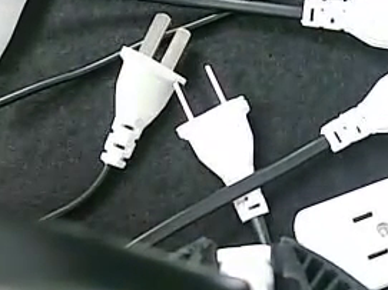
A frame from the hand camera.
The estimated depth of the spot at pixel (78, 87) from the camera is 24 cm.
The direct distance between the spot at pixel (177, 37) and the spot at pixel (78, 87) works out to 4 cm.
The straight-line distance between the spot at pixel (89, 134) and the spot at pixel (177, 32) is 5 cm.
